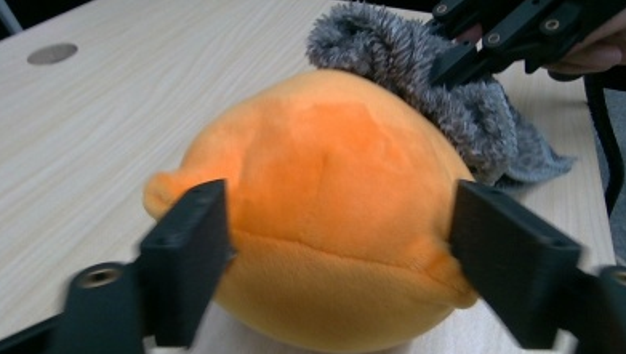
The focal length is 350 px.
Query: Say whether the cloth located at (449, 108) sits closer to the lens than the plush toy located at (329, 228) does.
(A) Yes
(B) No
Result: B
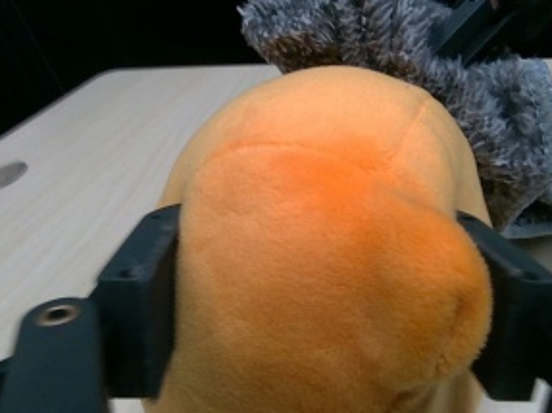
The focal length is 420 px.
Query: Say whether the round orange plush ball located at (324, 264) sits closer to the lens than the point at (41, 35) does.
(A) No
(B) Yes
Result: B
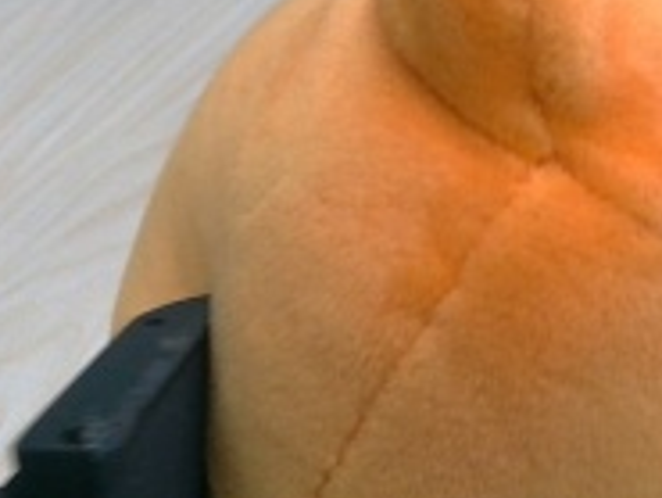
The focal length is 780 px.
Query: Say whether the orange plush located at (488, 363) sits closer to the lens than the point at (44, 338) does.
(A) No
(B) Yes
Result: B
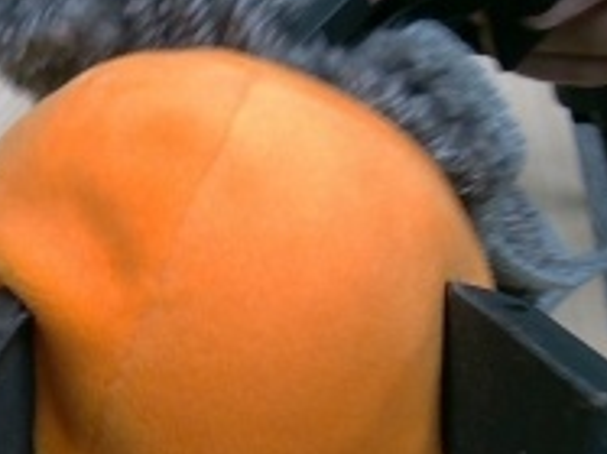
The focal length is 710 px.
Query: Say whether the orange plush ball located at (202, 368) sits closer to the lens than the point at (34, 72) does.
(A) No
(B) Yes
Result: B
